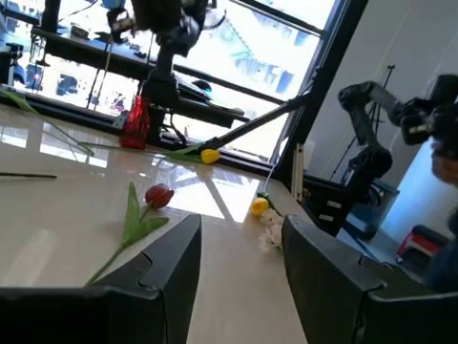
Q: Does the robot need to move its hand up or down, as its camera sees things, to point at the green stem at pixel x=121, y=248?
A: down
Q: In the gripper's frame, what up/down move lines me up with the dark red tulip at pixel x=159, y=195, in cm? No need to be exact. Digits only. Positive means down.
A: 13
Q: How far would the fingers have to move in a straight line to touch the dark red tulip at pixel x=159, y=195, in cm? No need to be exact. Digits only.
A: 38
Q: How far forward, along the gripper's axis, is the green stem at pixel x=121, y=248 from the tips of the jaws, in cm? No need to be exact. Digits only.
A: 21
